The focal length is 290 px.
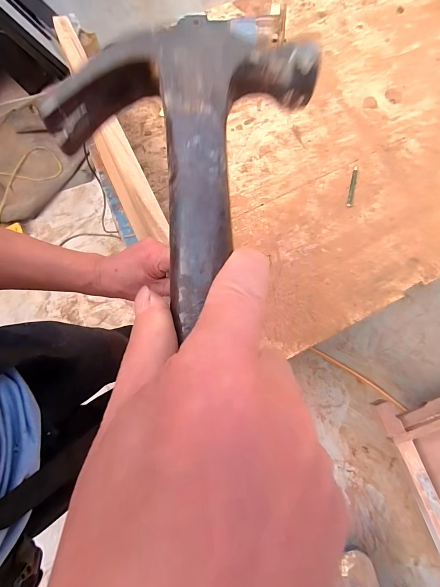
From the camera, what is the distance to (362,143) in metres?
0.593

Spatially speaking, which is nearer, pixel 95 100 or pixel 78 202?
pixel 95 100

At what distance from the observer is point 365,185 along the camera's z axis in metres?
0.568

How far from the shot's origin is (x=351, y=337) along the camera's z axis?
3.966ft

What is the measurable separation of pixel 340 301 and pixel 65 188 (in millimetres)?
1414

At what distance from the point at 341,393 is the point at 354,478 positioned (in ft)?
0.971

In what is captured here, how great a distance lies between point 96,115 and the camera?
0.150 m

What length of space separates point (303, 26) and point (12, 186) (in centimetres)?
131.4

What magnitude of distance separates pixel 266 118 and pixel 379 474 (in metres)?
1.226

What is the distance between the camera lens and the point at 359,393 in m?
1.130

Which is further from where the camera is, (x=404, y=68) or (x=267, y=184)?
(x=404, y=68)

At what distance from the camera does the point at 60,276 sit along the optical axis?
331 mm

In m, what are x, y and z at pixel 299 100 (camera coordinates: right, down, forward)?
(0.044, -0.106, 0.162)

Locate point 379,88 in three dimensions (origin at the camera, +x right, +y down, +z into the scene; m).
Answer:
(0.340, -0.436, 0.626)

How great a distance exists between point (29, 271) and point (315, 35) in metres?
0.785

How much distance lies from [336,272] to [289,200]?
164 mm

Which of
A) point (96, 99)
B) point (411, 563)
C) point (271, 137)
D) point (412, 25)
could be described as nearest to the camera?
point (96, 99)

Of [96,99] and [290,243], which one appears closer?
[96,99]

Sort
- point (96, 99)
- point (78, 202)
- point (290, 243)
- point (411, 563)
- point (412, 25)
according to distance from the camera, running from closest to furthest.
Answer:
point (96, 99)
point (290, 243)
point (412, 25)
point (411, 563)
point (78, 202)

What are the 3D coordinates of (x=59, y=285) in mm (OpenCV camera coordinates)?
(-186, -9, 341)

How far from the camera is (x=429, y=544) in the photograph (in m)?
0.988

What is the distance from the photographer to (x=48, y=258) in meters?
0.326

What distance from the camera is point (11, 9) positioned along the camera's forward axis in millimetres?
1300
